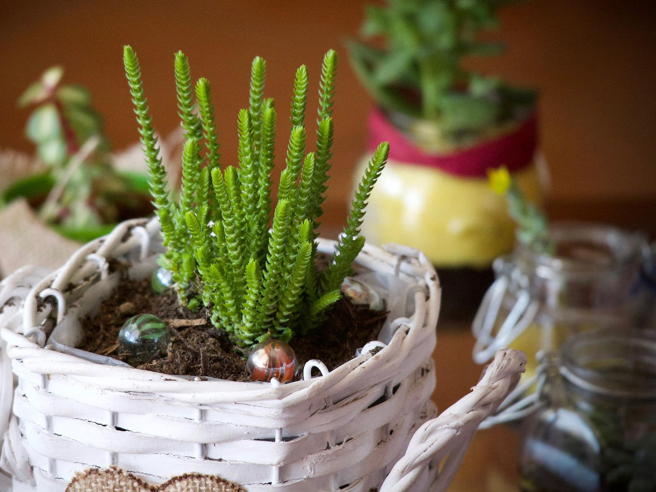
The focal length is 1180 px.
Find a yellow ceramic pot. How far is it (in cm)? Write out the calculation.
Location: (444, 213)
Endpoints: (369, 204), (541, 201)
Size in the image = √((541 − 369)² + (204 − 201)²) = 172 px
Actual size ≈ 8.0 cm
Depth = focal length × actual size / size in the image = 1180 × 8.0 / 172 = 54.9 cm
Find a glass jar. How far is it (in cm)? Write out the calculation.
Location: (562, 290)
Endpoints: (474, 334), (647, 247)
Size in the image = √((647 − 474)² + (334 − 247)²) = 194 px
Actual size ≈ 8.2 cm
Depth = focal length × actual size / size in the image = 1180 × 8.2 / 194 = 49.9 cm
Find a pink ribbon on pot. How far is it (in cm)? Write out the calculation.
Location: (461, 159)
Endpoints: (368, 142), (532, 154)
Size in the image = √((532 − 368)² + (154 − 142)²) = 164 px
Actual size ≈ 7.6 cm
Depth = focal length × actual size / size in the image = 1180 × 7.6 / 164 = 54.7 cm
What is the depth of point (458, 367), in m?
0.466
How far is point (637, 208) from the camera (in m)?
0.583
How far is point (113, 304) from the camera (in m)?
0.387
